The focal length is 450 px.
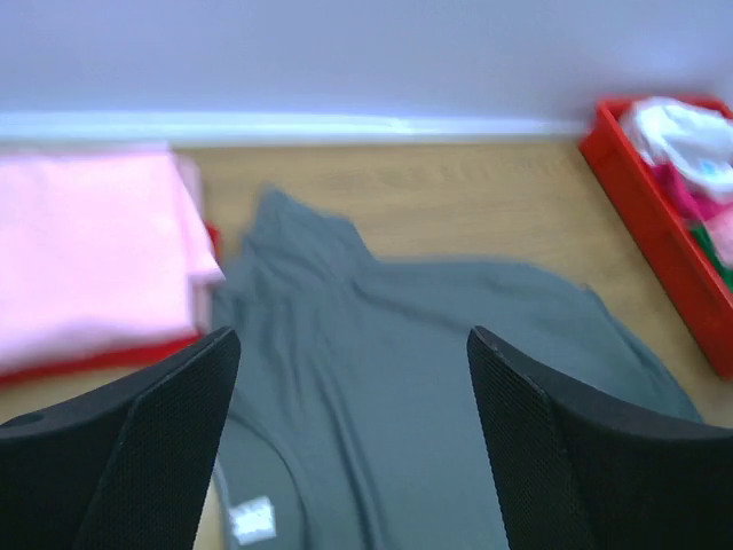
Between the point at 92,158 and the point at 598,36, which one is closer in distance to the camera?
the point at 92,158

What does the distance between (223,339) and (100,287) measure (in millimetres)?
285

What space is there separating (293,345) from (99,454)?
0.377m

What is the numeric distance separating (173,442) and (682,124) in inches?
29.11

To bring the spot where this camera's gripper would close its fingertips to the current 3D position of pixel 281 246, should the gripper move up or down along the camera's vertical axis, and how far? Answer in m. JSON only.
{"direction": "up", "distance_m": 0.055}

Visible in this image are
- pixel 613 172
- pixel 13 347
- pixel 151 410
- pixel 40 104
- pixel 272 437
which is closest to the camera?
pixel 151 410

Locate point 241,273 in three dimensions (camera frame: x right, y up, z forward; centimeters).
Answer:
(-13.4, 0.7, 46.6)

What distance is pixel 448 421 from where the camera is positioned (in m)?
0.451

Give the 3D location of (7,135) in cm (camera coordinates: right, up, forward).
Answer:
(-39.2, 15.6, 48.0)

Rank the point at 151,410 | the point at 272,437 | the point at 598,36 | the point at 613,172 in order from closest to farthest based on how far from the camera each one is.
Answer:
the point at 151,410 < the point at 272,437 < the point at 598,36 < the point at 613,172

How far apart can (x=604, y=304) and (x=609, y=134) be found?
0.254m

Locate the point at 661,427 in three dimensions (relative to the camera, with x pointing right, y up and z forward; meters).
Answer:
(0.044, -0.022, 0.067)

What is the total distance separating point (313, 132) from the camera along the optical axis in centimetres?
58.2

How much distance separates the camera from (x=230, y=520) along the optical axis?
366mm

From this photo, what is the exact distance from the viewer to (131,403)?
84 mm

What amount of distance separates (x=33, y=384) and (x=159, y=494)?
1.218 ft

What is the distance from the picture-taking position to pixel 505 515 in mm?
107

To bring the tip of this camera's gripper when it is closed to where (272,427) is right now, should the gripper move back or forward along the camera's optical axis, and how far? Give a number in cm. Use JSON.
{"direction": "forward", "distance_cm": 25.7}

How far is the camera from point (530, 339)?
0.522 m

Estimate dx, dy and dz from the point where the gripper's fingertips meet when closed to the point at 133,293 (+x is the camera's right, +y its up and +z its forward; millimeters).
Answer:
(-186, 8, 214)

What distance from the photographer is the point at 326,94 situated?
0.564 metres

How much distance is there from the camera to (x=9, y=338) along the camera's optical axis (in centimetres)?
32.4

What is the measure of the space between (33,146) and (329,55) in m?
0.339

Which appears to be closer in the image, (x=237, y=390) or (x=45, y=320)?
(x=45, y=320)

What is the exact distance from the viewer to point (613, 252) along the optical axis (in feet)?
2.047

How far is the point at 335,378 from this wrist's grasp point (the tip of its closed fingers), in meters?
0.304
